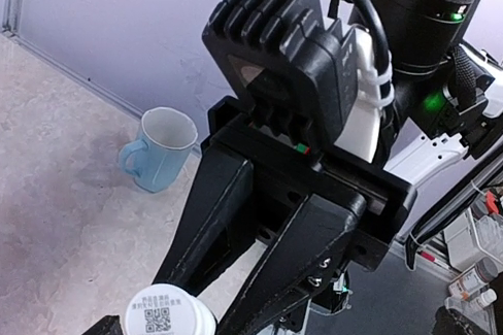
**Question:** Would a computed width ratio of the pale blue mug over the cap @ (169, 326) below one be a mistake?
**Answer:** Yes

**Question:** Which would need a smaller patch of clear table to be put down, the pale blue mug or the cap @ (169, 326)?
**Answer:** The cap

**Question:** If the photo is revealed on screen with a downward wipe, which of the pale blue mug or the cap @ (169, 326) shows up first?
**Answer:** The pale blue mug

**Question:** In standard image coordinates, where y grows downward, which of the cap @ (169, 326) or the pale blue mug has the smaller y value?
**Answer:** The pale blue mug

